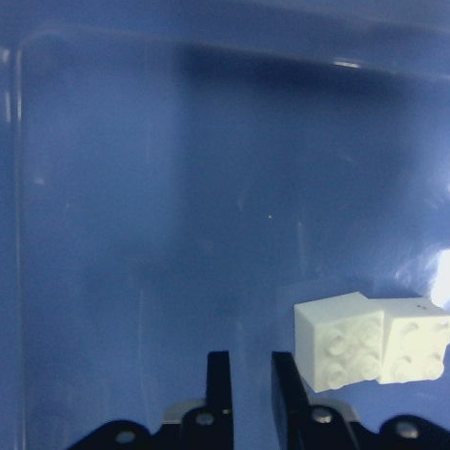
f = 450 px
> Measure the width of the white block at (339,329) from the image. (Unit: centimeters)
Close to 3.5 centimeters.
